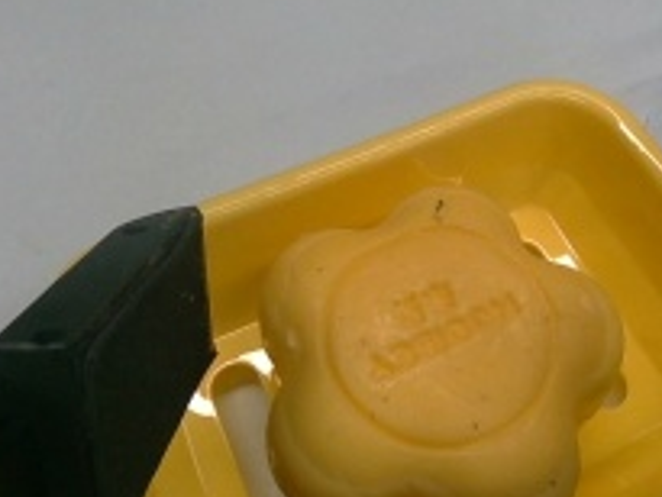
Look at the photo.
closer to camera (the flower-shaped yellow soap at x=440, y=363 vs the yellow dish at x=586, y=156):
flower-shaped yellow soap
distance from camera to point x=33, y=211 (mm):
185
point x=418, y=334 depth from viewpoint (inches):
4
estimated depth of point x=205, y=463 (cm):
14
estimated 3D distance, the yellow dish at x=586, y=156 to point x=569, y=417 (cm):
7
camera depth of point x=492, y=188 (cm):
16
